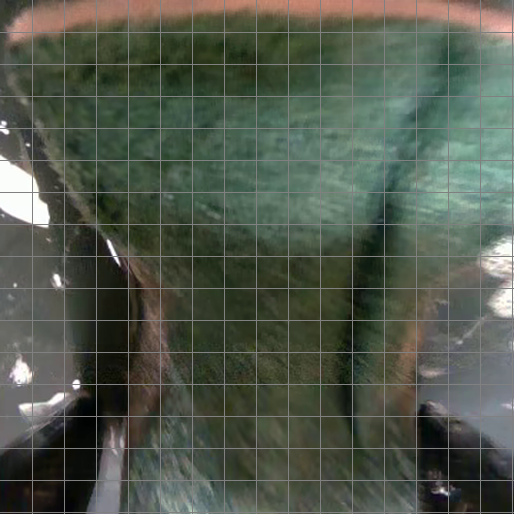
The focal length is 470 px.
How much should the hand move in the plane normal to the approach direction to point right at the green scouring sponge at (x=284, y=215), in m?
Roughly 0.005 metres right and 0.049 metres up.
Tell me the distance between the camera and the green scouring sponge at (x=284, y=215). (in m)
Maybe 0.066 metres.
